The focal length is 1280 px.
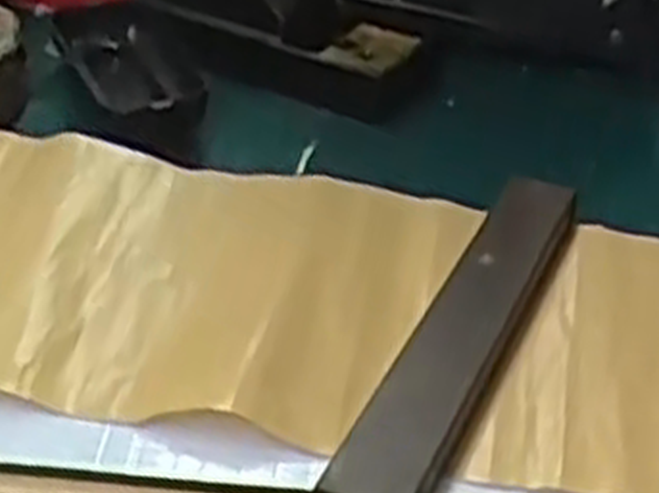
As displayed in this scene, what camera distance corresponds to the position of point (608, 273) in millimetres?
502

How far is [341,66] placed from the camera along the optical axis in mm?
619

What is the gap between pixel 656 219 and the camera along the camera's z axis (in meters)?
0.614

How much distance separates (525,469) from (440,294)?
0.289ft

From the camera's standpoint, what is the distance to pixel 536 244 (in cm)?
50.2

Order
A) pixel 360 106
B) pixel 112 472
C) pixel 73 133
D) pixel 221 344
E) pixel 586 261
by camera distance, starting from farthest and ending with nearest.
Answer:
pixel 360 106 → pixel 73 133 → pixel 586 261 → pixel 221 344 → pixel 112 472

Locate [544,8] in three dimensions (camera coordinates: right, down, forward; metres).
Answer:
(0.112, -0.124, 0.655)

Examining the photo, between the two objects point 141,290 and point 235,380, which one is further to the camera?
point 141,290

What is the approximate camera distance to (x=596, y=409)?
430mm

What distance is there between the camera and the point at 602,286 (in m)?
0.494

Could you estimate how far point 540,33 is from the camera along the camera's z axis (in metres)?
0.665

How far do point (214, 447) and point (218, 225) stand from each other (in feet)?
0.395

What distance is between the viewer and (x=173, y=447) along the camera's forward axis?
41.6cm

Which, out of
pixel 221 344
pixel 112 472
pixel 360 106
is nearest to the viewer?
pixel 112 472

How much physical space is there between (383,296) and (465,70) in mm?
224

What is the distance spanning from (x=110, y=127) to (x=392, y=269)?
16.0 centimetres

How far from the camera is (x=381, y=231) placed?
1.688 feet

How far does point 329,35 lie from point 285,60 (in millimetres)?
39

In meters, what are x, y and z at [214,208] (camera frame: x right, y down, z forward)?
(-0.047, -0.016, 0.523)

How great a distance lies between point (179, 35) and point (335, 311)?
0.770 ft

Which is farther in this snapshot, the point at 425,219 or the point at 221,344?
the point at 425,219

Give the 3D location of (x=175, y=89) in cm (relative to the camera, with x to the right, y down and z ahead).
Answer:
(-7.2, -7.4, 60.6)

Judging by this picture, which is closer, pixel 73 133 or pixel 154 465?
pixel 154 465
